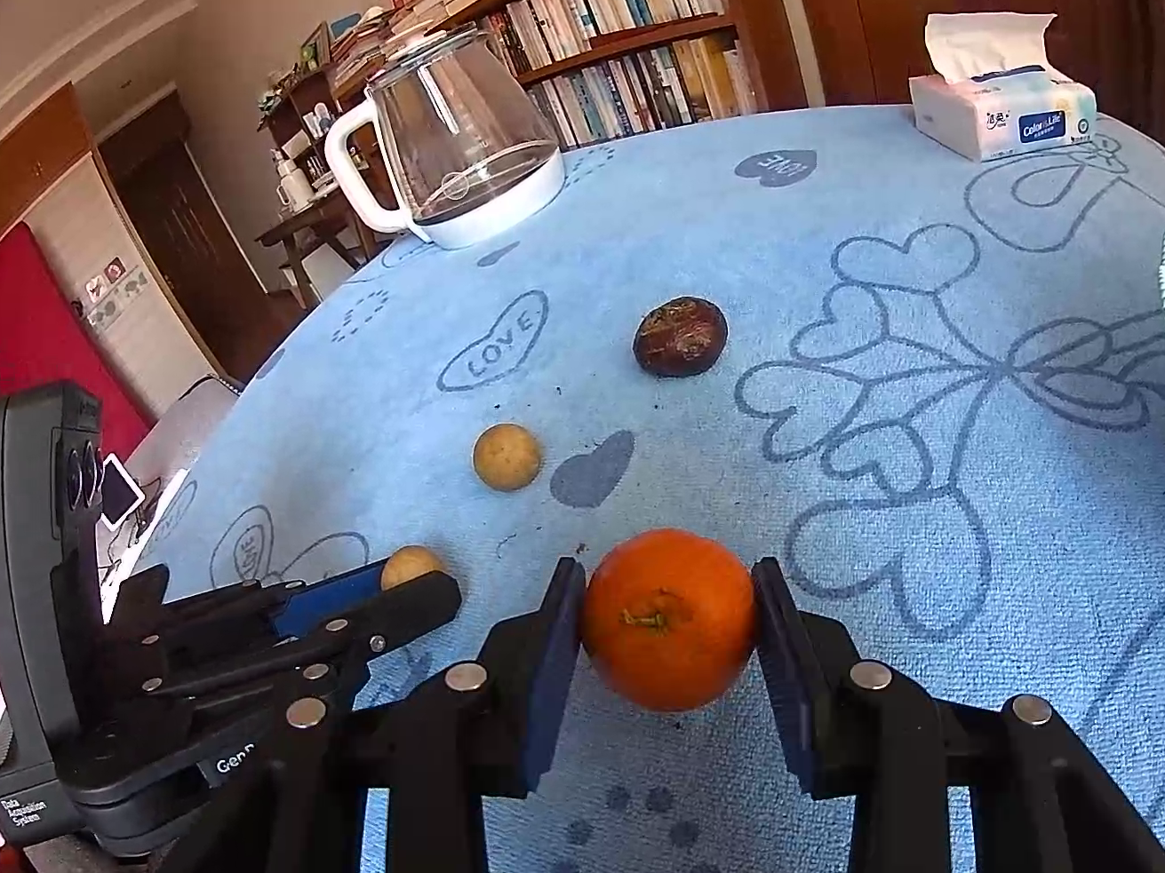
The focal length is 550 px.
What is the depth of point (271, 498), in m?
0.266
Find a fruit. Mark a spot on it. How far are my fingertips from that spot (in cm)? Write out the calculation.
Where the fingertips would meet: pixel (667, 588), depth ≈ 12.9 cm
Fruit: pixel (666, 618), depth ≈ 10.0 cm
Forward = object depth - fingertip depth = 10.0 - 12.9 = -2.9 cm
Right of the fingertips ≈ 0.0 cm
Down from the fingertips ≈ -0.2 cm
Distance = sqrt(forward^2 + right^2 + down^2) = sqrt((-2.9)^2 + 0.0^2 + (-0.2)^2) = 2.9 cm
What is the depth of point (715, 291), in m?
0.264
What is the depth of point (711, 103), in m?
1.085
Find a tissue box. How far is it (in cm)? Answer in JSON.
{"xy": [1026, 109], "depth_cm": 26.3}
